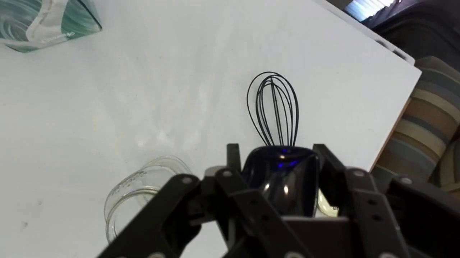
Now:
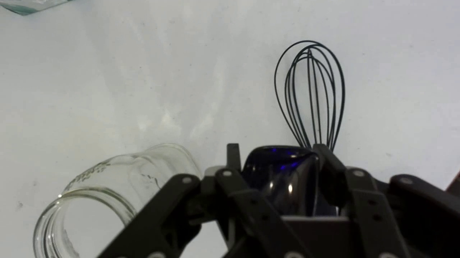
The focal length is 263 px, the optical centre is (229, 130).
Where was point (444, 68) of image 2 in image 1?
[361, 89]
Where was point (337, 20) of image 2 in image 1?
[289, 56]
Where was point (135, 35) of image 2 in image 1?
[130, 68]
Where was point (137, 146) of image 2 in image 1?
[136, 160]
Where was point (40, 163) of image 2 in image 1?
[45, 183]
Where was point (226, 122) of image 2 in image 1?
[211, 136]
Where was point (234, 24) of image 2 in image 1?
[213, 59]
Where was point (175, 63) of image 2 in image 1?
[166, 91]
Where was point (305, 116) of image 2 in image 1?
[271, 128]
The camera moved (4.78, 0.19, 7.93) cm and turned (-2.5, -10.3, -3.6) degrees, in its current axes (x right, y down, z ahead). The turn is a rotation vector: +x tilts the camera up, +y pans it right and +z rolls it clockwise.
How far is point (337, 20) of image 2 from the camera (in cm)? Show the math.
Same point in image 1: (289, 56)
Lens distortion: small
With the camera's turn undone = (289, 56) rotated by (2.5, 10.3, 3.6) degrees = (348, 44)
Shift in y = 44 - 20 = 24 px
Pixels from centre = 44 - 130 = -86 px
Depth = (focal length * move down - pixels from centre * move ahead) / shift = (263 * 0.19 - (-86) * 7.93) / 24 = (49.97 - (-681.98)) / 24 = 731.95 / 24 = 30.5 cm
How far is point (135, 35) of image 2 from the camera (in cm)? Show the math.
Same point in image 1: (130, 68)
Lens distortion: small
With the camera's turn undone = (130, 68) rotated by (2.5, 10.3, 3.6) degrees = (184, 55)
Shift in x = 184 - 135 = 49 px
Pixels from centre = 184 - 229 = -45 px
Depth = (focal length * move right - pixels from centre * move ahead) / shift = (263 * 4.78 - (-45) * 7.93) / 49 = (1257.14 - (-356.85)) / 49 = 1613.99 / 49 = 32.9 cm
